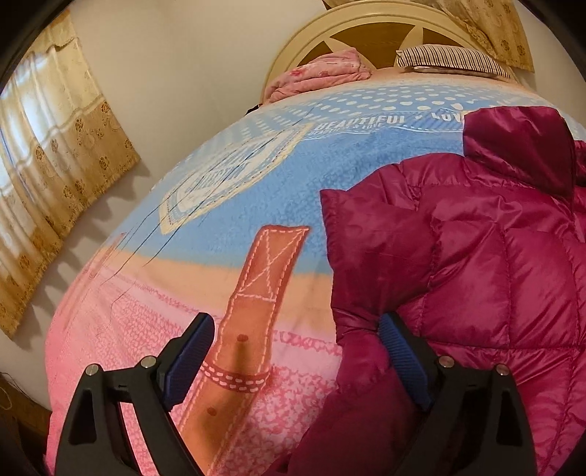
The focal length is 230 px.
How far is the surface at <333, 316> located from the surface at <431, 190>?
9.4 centimetres or so.
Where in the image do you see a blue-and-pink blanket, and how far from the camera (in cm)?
<234, 220>, 22.7 centimetres
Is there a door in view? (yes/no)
No.
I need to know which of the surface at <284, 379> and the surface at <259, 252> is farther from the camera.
The surface at <259, 252>.
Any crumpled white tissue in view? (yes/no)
No.
